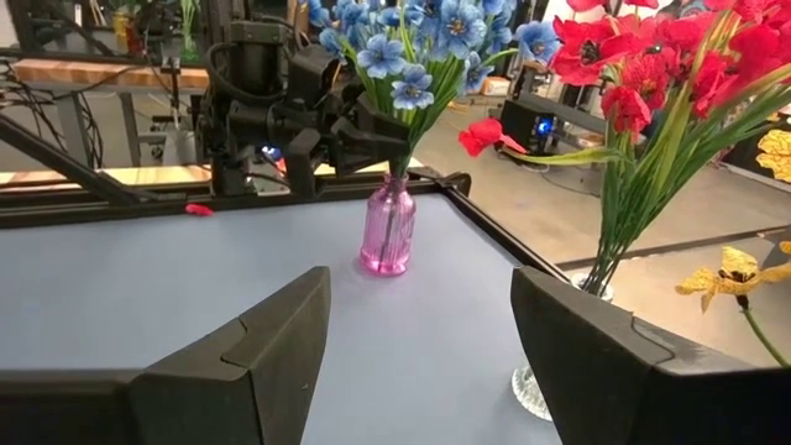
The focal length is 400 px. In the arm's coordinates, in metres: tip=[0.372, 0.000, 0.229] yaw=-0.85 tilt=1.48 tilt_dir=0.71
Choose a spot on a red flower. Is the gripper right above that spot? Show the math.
Red flower: at (624, 106)
Spot straight below the gripper: below the image
Error right in the image ≈ 0.097 m
Error up in the image ≈ 0.107 m
Image right, in the arm's axes = (cos(yaw), sin(yaw)) = (cos(-0.85), sin(-0.85)) = (0.660, -0.751)
Image up, in the arm's axes = (-sin(yaw), cos(yaw)) = (0.751, 0.660)
Move = error right × image right + error up × image up = 0.097 × (0.660, -0.751) + 0.107 × (0.751, 0.660) = (0.144, -0.002) m
Goal = tip + move = (0.372, 0.000) + (0.144, -0.002) = (0.516, -0.002) m
Length of the move = √(0.144² + (-0.002)²) = 0.144 m
Lined up (within 0.02 m)? 0.144 ≥ 0.02, so no
